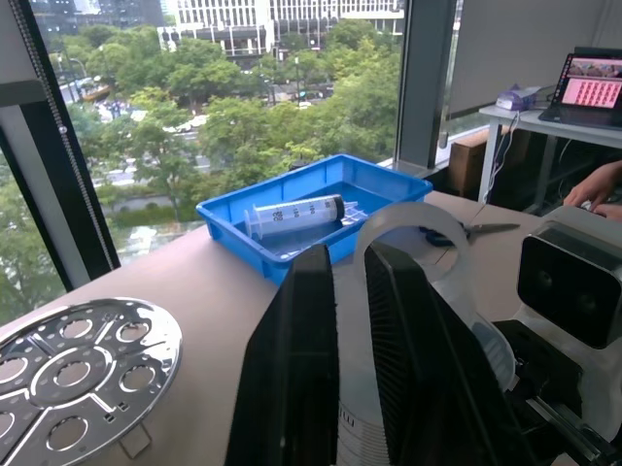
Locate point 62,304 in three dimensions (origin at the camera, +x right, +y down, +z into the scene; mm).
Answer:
(-307, 81, 475)

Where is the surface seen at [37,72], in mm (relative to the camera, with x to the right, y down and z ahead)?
(-365, -220, 510)

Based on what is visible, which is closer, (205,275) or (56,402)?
(56,402)

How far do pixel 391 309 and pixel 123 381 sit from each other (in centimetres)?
33.8

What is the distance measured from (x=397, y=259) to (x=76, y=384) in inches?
13.79

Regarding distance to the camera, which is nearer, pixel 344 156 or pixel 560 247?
pixel 560 247

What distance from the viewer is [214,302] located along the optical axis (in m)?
0.50

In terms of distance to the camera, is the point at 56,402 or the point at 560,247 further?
the point at 56,402

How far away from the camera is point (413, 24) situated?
1.17 m

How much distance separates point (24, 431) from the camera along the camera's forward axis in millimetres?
294

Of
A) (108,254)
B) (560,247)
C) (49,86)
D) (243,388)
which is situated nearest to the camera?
(243,388)

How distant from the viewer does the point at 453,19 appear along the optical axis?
106.6 cm

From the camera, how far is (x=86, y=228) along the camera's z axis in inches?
27.63

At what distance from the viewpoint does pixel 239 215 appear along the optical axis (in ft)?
2.16

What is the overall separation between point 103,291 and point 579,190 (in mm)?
803

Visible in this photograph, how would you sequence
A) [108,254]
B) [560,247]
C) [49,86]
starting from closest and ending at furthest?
[560,247] < [49,86] < [108,254]

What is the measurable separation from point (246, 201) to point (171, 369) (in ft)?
1.20

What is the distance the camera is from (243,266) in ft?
1.84

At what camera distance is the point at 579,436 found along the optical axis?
157mm

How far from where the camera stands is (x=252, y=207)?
24.33 inches

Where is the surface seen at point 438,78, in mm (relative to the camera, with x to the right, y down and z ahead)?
(379, -488, 1183)

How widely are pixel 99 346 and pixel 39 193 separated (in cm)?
42.3

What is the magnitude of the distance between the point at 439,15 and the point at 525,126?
0.47 meters
